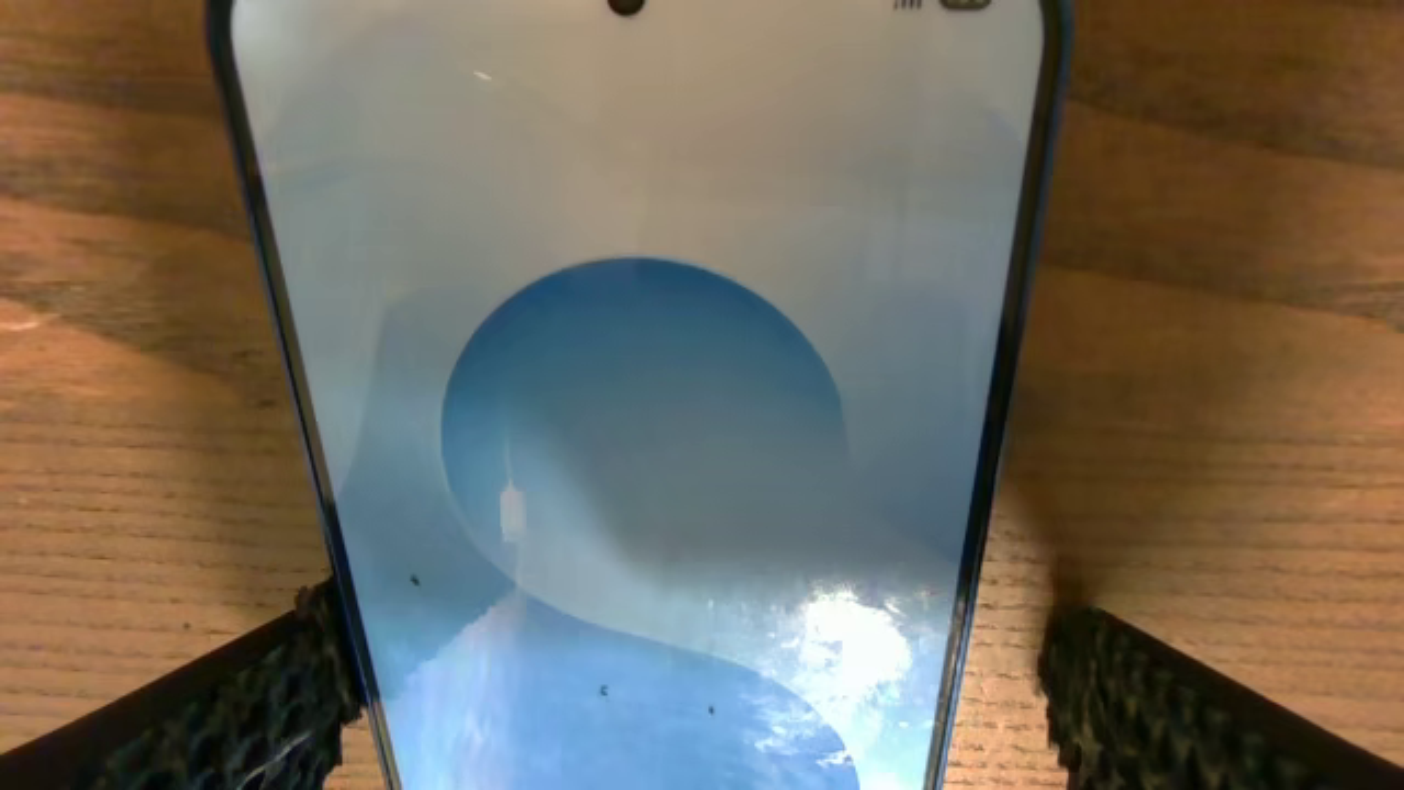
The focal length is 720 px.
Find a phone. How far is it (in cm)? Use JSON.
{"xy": [646, 222], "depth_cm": 6.7}
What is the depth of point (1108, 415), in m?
0.08
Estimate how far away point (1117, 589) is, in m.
0.09
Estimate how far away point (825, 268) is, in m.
0.07
